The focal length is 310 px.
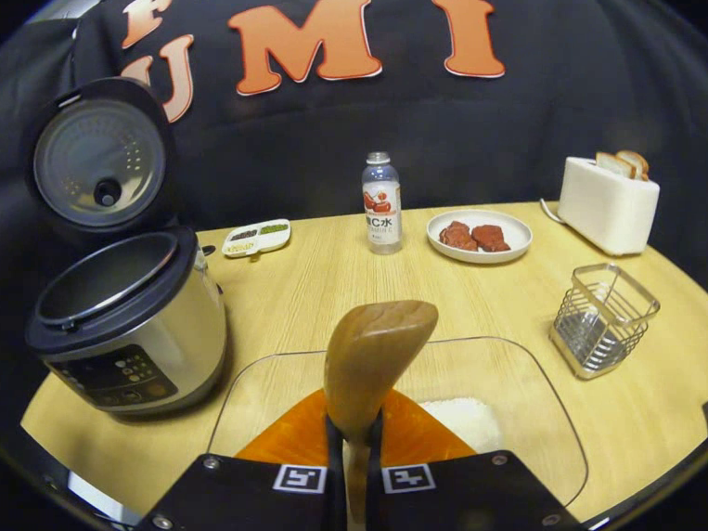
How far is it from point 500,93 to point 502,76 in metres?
0.055

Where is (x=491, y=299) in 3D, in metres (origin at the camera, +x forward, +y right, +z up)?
(0.382, 0.192, -0.055)

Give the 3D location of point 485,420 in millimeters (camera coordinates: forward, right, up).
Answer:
(212, 117, -157)

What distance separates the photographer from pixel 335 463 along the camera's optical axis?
0.079 meters

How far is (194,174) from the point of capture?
74.0cm

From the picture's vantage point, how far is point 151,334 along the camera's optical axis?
0.663 ft

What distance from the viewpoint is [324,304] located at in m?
0.429

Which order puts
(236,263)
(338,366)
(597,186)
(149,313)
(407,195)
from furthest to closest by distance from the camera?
(407,195) → (236,263) → (597,186) → (149,313) → (338,366)

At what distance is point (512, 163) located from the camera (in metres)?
0.662

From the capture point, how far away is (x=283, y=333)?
38.1cm

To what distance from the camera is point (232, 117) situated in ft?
2.079

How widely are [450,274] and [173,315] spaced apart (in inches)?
15.31

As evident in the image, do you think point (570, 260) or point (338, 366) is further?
point (570, 260)

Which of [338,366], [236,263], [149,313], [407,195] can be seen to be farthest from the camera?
[407,195]

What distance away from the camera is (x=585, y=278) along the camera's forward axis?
245 mm

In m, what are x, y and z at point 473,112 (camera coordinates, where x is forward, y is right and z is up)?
(0.596, 0.296, 0.422)

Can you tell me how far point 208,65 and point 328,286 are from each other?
719mm

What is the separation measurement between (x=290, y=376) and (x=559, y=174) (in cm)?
85.9

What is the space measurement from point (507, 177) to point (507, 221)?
0.227 metres

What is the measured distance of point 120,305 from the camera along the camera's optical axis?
0.199m

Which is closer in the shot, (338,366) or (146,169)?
(338,366)

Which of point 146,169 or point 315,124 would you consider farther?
point 315,124

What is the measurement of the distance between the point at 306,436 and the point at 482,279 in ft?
1.305
